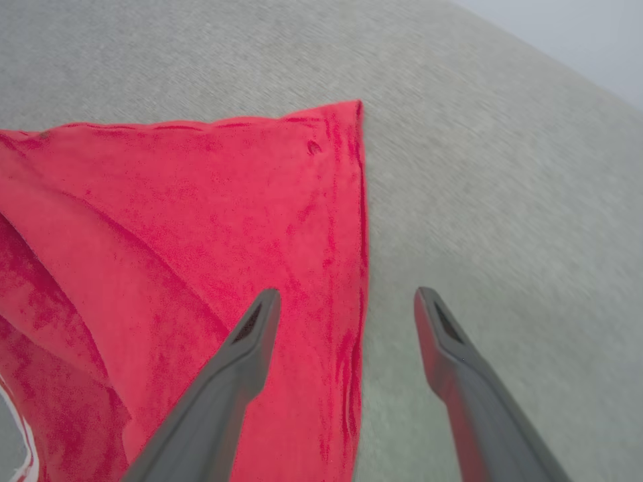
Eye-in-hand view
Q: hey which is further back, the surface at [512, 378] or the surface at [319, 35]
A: the surface at [319, 35]
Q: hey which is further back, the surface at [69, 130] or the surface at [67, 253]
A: the surface at [69, 130]
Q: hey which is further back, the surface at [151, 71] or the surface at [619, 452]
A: the surface at [151, 71]
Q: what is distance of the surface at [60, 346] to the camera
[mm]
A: 198 millimeters
